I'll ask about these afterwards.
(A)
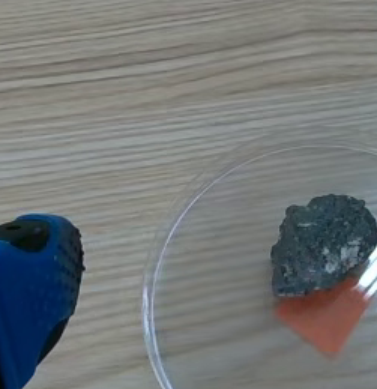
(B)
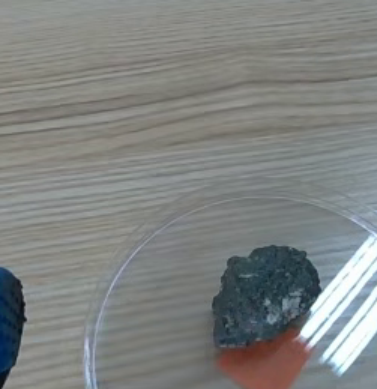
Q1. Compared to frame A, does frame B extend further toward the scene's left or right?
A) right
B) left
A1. A

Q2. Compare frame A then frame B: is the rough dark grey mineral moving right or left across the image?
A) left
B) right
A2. A

